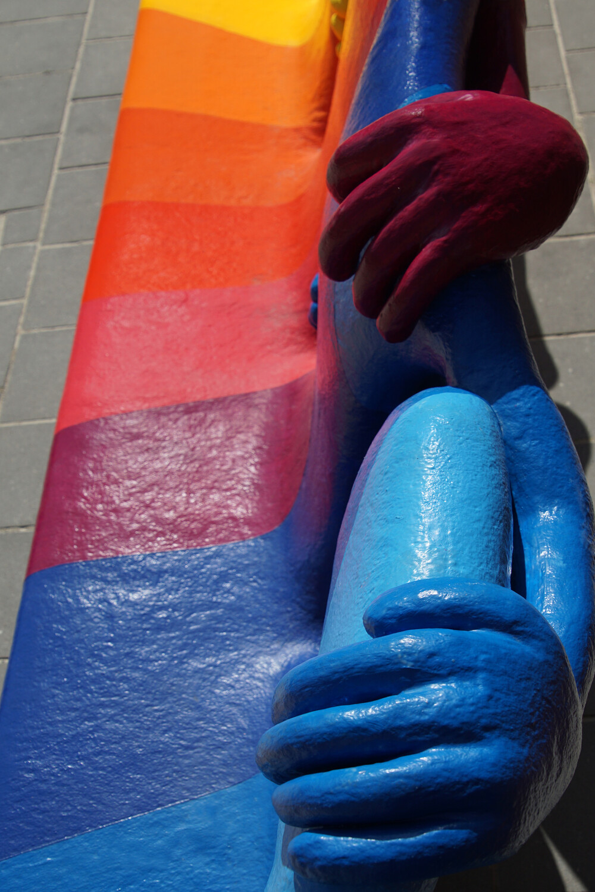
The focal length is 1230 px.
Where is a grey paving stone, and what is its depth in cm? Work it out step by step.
Pixel: (57, 286)
Edge pixels: (41, 327), (75, 244)
Apparent size = sqrt((75 - 41)^2 + (327 - 244)^2) = 90 px
True size ≈ 19.0 cm
Depth = focal length * true size / apparent size = 1230 * 19.0 / 90 = 259.7 cm
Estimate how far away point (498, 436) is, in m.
1.269
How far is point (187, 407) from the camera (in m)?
1.739
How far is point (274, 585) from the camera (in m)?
1.564
